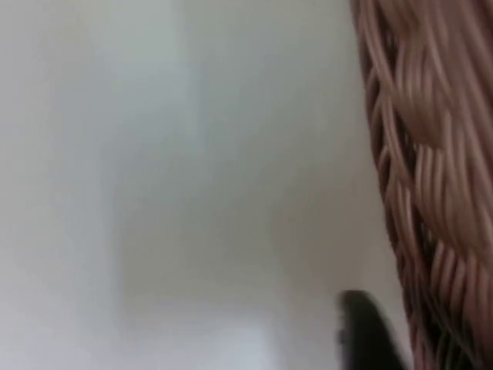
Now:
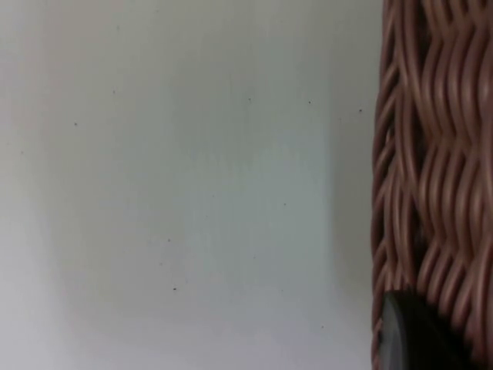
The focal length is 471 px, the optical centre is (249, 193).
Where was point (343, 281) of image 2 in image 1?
out of view
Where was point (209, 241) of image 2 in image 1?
out of view
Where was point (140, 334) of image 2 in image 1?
out of view
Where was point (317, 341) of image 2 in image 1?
out of view
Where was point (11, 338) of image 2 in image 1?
out of view
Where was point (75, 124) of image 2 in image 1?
out of view
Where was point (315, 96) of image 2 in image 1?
out of view
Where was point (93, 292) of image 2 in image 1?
out of view
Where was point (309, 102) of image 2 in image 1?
out of view
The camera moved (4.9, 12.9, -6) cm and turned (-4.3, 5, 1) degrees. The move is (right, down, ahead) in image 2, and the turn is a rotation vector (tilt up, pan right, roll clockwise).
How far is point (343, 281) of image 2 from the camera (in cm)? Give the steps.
In image 1: out of view, so can't triangulate
Depth ≈ 27.9 cm
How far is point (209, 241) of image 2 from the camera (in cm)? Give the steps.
In image 1: out of view, so can't triangulate
Depth ≈ 24.1 cm
